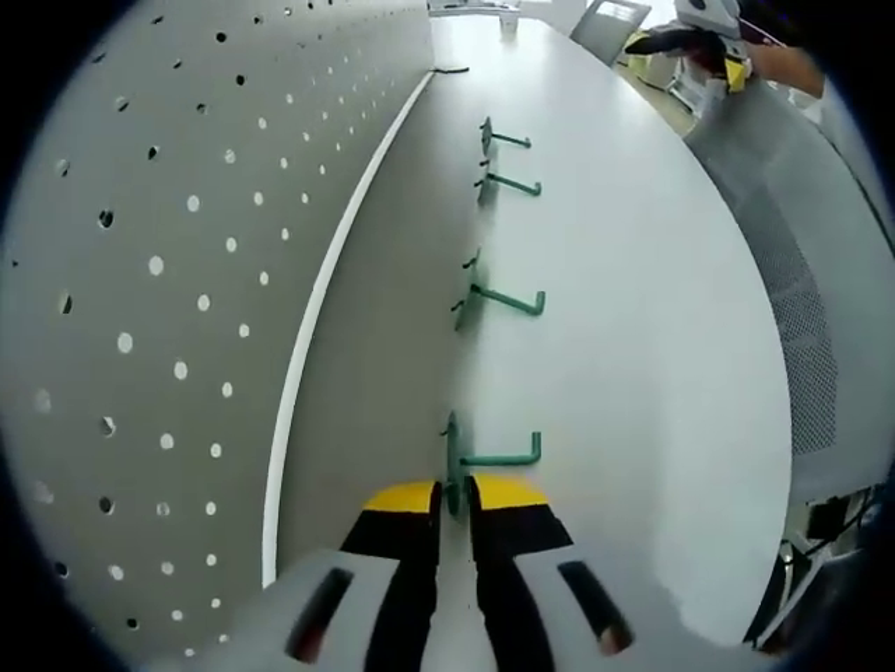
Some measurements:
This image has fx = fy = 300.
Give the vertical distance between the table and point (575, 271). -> 0.0 centimetres
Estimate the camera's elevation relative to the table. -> 13.7 centimetres
